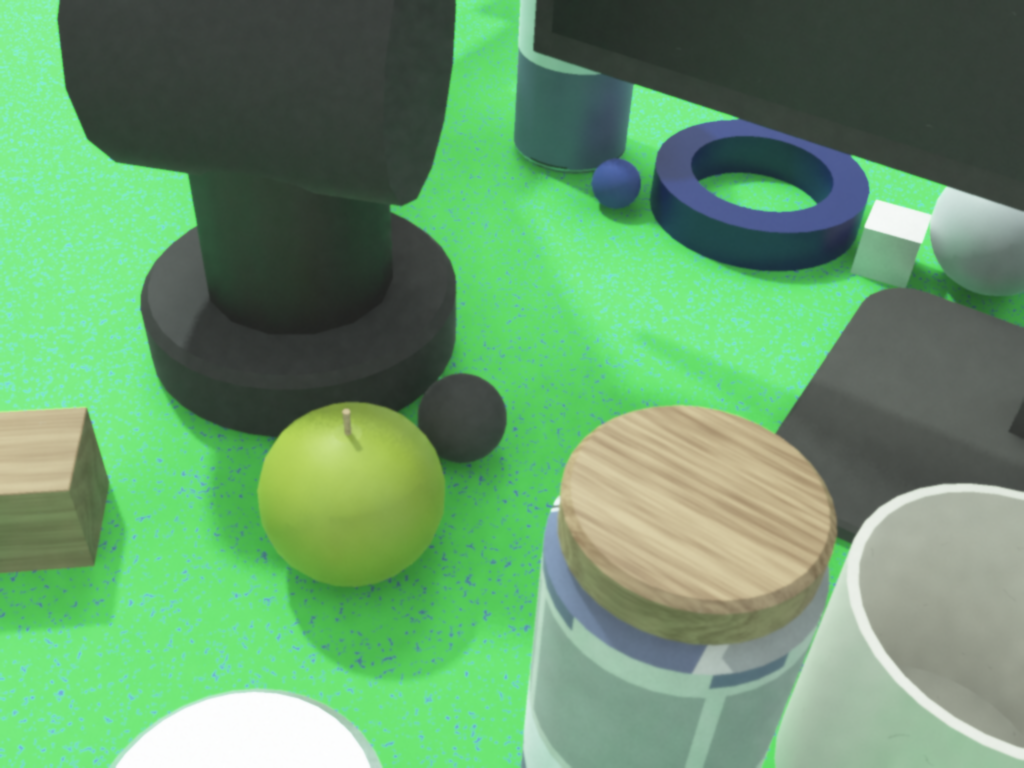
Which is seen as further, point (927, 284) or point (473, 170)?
point (473, 170)

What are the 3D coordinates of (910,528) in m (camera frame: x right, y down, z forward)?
(0.120, 0.043, 0.328)

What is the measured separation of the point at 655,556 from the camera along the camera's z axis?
0.231 m

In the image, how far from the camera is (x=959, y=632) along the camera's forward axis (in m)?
0.363

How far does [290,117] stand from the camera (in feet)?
1.197

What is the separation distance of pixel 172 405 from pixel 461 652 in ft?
0.573

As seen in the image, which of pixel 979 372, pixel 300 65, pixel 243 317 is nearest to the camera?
pixel 300 65

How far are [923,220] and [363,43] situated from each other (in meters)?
0.324

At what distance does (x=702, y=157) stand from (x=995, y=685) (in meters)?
0.337

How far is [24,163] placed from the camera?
60.1 centimetres

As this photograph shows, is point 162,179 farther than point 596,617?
Yes

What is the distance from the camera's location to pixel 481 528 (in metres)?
0.424

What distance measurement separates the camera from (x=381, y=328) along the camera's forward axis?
0.456m

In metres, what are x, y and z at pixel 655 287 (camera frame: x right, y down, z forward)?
(0.072, -0.048, 0.544)

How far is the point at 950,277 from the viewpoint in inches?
21.44

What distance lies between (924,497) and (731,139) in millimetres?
339

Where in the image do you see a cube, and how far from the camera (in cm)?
[890,244], 54.1 cm

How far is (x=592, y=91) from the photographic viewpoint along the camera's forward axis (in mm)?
581
